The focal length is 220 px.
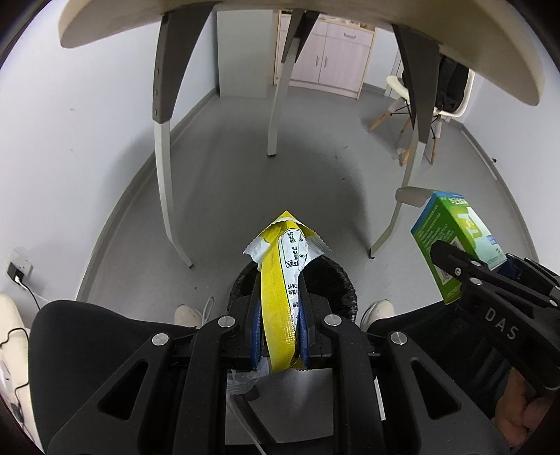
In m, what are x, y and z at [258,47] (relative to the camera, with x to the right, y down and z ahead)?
(-0.129, -1.235, 1.063)

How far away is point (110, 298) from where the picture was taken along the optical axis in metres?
0.585

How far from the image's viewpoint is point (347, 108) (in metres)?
1.451

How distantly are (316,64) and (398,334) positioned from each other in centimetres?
198.4

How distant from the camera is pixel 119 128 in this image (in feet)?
2.051

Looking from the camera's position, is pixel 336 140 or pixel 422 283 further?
pixel 336 140

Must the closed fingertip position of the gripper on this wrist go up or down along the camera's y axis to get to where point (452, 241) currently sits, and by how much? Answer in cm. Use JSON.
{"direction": "up", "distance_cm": 2.7}

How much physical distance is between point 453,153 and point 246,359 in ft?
7.048

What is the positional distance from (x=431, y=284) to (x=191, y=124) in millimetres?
1555

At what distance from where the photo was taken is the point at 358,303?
654 millimetres

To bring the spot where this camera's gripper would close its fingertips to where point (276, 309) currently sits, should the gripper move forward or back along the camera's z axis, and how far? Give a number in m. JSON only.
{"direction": "back", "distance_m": 0.042}

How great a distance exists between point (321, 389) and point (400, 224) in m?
0.738

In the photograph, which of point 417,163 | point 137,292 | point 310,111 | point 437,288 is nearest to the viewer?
point 417,163

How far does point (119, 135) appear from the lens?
2.109ft

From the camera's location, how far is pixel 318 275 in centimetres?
49.9

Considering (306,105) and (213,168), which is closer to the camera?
(213,168)

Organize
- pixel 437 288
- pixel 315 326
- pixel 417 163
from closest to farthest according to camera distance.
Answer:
1. pixel 315 326
2. pixel 417 163
3. pixel 437 288

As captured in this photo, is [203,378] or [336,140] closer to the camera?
[203,378]

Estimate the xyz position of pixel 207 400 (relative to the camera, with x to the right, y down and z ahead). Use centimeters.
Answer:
(-1.8, 4.5, 4.1)

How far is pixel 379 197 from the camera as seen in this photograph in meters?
0.928

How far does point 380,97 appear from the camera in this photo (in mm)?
1786

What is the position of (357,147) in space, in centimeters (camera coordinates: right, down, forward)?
(46.6, -48.6, 113.8)

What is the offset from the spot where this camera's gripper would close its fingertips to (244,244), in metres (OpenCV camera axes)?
(-0.116, 0.015, 0.620)

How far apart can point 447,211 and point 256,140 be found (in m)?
1.111

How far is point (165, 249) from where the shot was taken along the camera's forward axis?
71.6 centimetres

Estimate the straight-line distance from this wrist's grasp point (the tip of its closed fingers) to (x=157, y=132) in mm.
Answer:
371

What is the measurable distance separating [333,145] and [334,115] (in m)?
0.421
